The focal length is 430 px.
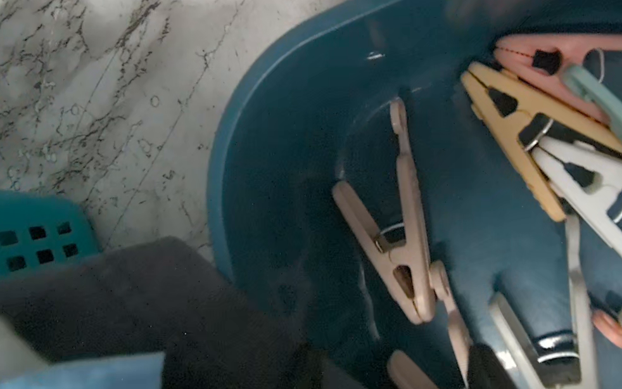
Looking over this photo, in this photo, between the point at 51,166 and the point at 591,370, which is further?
the point at 51,166

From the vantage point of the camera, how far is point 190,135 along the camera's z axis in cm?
22.1

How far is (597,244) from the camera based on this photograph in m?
0.138

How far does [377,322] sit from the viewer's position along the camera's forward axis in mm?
182

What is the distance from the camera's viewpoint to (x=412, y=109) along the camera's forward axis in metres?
0.164

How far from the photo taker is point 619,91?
0.418ft

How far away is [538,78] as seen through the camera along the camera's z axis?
12.8 centimetres

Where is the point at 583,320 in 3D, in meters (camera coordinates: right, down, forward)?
(0.094, 0.041, 0.138)

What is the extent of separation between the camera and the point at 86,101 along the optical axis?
250 millimetres

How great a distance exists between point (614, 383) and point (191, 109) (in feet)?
0.683

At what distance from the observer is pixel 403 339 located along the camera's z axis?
17.8cm

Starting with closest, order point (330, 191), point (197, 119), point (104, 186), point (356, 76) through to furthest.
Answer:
point (356, 76)
point (330, 191)
point (197, 119)
point (104, 186)

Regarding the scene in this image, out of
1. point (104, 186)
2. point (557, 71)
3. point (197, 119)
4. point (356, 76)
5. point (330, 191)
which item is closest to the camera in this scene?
point (557, 71)

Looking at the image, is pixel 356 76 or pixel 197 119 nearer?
pixel 356 76

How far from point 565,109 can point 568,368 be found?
8.8 centimetres

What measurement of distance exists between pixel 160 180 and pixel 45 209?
51mm

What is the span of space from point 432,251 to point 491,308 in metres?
0.030

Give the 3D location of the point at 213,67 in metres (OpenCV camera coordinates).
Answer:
(-0.045, -0.058, 0.210)

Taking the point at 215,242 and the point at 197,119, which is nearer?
the point at 215,242

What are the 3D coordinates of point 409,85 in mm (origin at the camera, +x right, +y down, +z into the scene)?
(39, -41, 161)

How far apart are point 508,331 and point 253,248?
0.308 ft

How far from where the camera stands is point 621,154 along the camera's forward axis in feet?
0.403

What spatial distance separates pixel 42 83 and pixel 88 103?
36 millimetres
